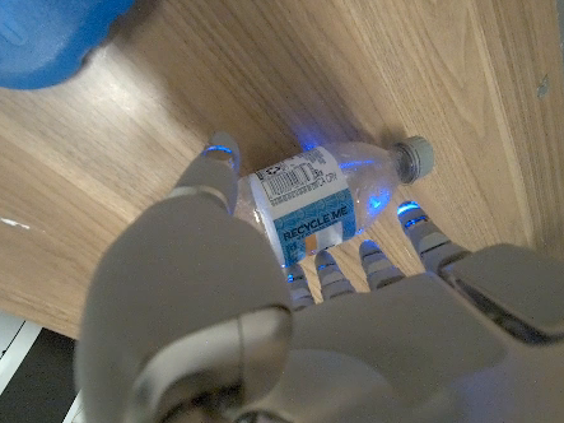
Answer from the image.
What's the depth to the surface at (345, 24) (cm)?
19.7
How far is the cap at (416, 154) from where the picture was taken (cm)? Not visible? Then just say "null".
19.3
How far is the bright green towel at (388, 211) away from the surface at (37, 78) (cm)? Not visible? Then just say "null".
null
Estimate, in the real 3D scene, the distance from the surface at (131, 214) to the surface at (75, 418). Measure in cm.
43.8
